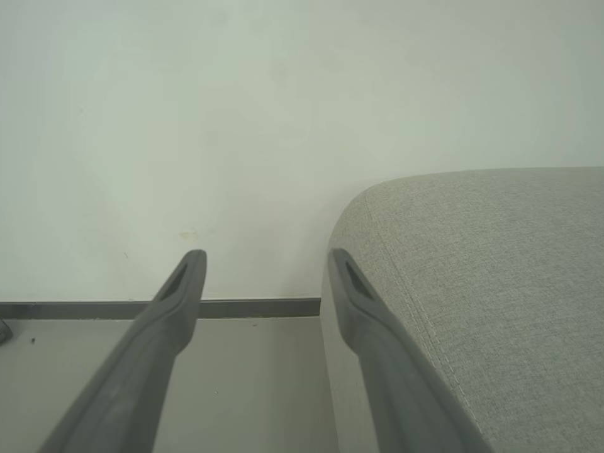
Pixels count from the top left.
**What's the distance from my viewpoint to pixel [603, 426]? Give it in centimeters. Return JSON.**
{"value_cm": 13.5}

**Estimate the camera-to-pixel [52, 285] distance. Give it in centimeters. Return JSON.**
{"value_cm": 56.4}

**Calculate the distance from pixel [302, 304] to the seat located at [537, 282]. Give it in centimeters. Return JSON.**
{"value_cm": 43.6}

